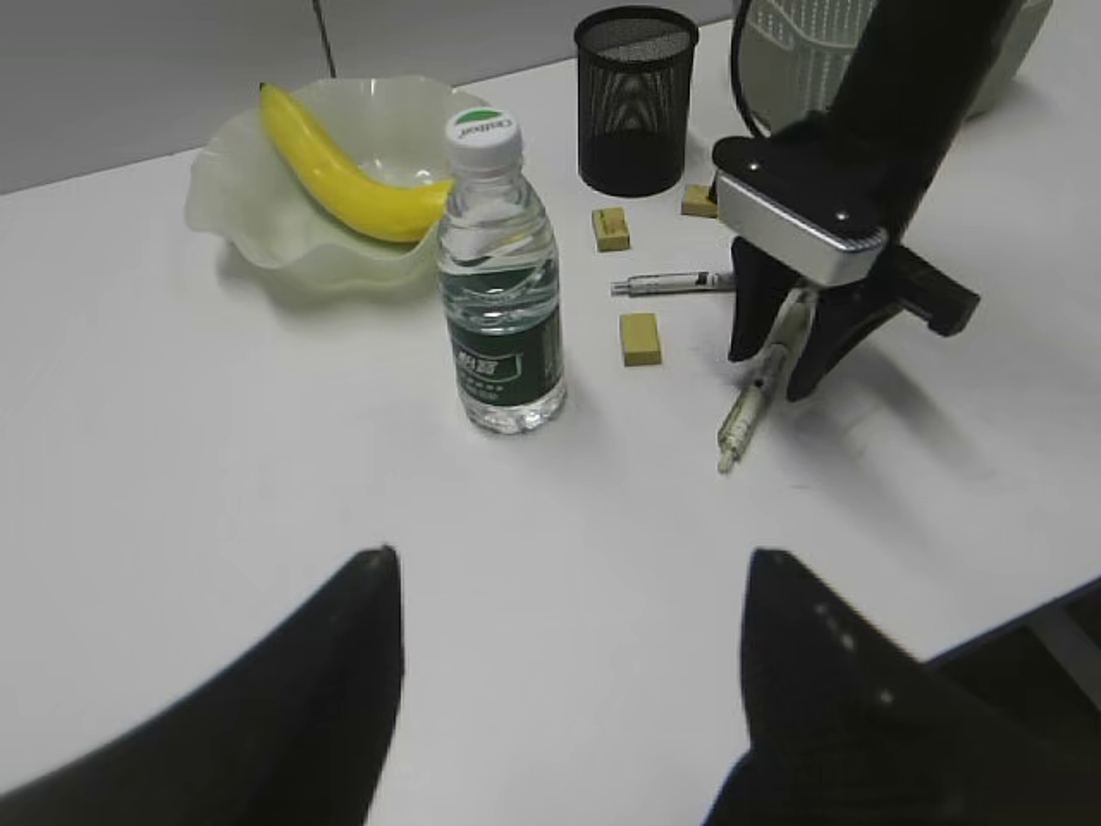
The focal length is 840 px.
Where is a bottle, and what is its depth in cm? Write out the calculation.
Pixel: (499, 250)
Edge pixels: (440, 275), (556, 265)
Apparent size = √((556 − 440)² + (275 − 265)²) = 116 px
Physical size ≈ 5.3 cm
Depth = focal length × physical size ÷ apparent size = 840 × 5.3 ÷ 116 = 38.4 cm
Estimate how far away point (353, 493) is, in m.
0.433
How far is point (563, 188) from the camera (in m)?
0.612
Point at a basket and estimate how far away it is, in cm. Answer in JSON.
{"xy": [797, 42], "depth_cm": 56.6}
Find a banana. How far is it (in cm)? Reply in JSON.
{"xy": [387, 214], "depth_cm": 54.8}
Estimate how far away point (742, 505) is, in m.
0.418
